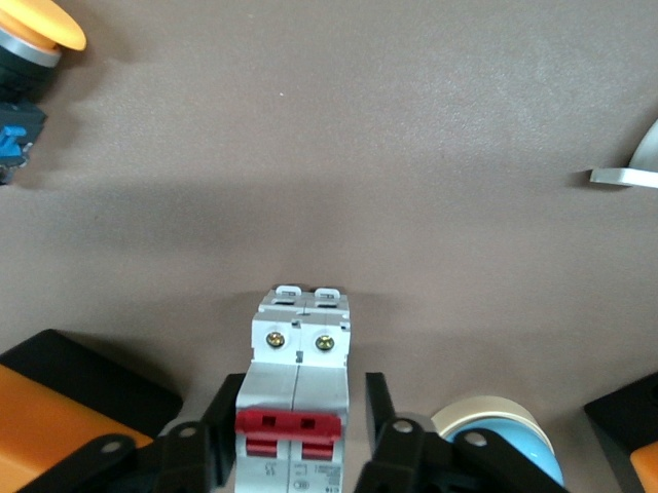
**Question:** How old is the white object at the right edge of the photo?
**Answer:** The photo cannot show its age.

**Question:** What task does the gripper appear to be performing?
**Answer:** Apparently grasping a circuit breaker.

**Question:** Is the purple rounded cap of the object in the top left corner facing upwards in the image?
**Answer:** The rounded cap of that object is yellow-orange, not purple.

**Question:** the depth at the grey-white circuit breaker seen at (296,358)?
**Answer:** 14.2 cm

